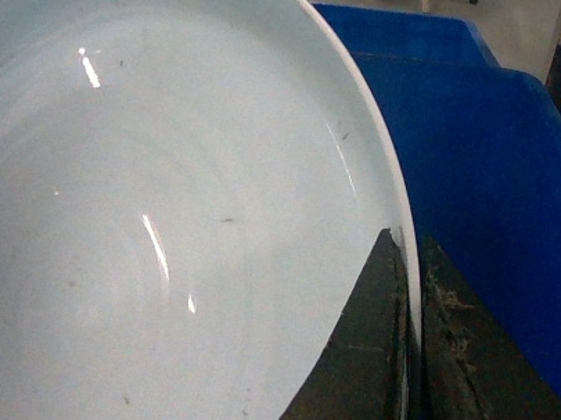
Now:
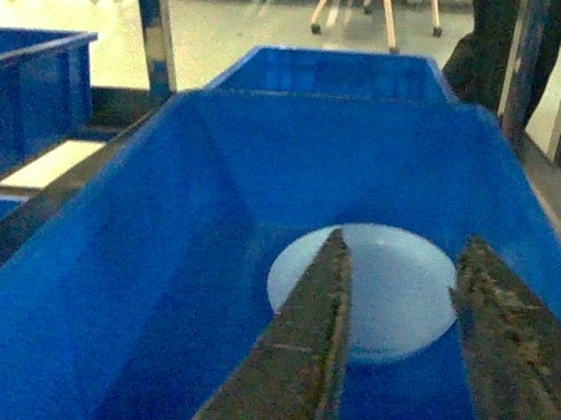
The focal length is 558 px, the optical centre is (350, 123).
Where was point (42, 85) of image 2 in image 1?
hidden
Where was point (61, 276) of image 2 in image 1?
hidden
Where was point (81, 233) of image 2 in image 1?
hidden
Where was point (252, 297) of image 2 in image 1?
hidden
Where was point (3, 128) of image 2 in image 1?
hidden
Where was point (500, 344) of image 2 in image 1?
on the gripper
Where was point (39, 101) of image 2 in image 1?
hidden
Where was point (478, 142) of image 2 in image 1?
[525, 113]
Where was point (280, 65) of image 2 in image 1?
hidden
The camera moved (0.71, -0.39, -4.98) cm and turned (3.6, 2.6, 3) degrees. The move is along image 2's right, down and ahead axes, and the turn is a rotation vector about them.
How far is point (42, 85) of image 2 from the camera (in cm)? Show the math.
Same point in image 1: hidden, so can't triangulate
Estimated depth ≈ 90.9 cm
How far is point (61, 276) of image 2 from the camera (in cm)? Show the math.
Same point in image 1: hidden, so can't triangulate
Estimated depth ≈ 34.5 cm
